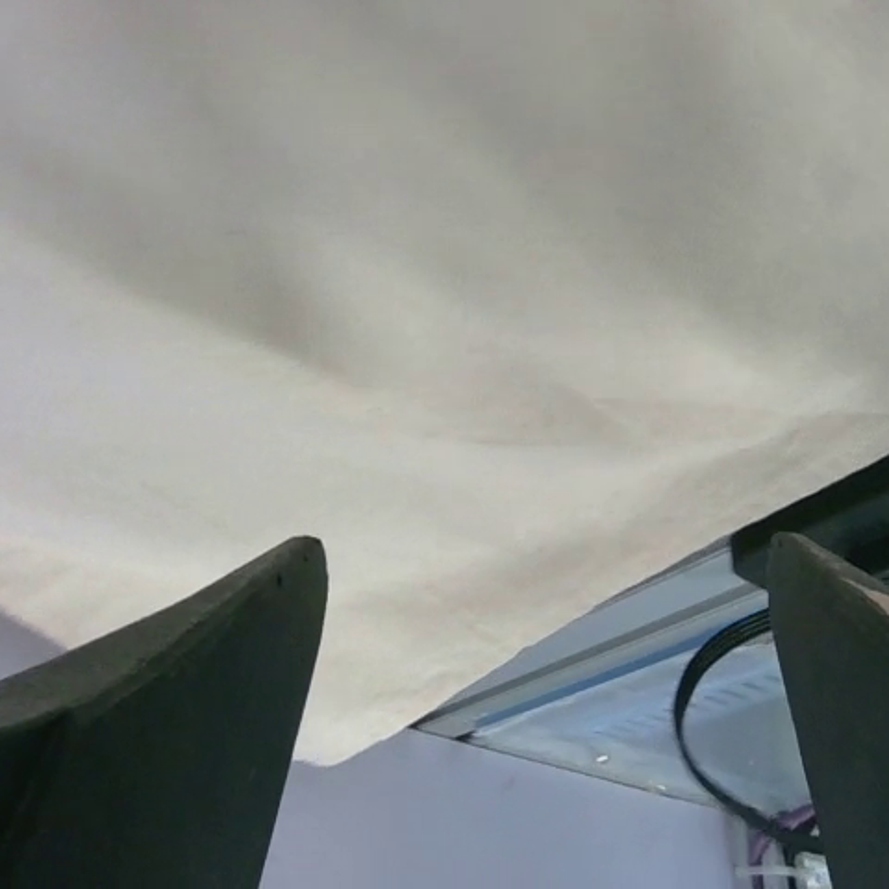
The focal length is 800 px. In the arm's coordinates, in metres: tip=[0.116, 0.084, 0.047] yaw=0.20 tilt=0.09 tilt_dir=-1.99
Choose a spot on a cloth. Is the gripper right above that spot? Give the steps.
Cloth: pixel (473, 287)
Spot straight below the gripper: (552, 379)
Gap right in the image ≈ -0.015 m
Gap up in the image ≈ 0.026 m
Image right, in the arm's axes = (cos(yaw), sin(yaw)) = (cos(0.20), sin(0.20)) = (0.980, 0.199)
Image up, in the arm's axes = (-sin(yaw), cos(yaw)) = (-0.199, 0.980)
Move = gap right × image right + gap up × image up = -0.015 × (0.980, 0.199) + 0.026 × (-0.199, 0.980) = (-0.020, 0.022) m
Target = tip + move = (0.116, 0.084) + (-0.020, 0.022) = (0.096, 0.106) m
Distance to move = √((-0.020)² + 0.022²) = 0.030 m
Lined up (within 0.02 m)? 0.030 ≥ 0.02, so no
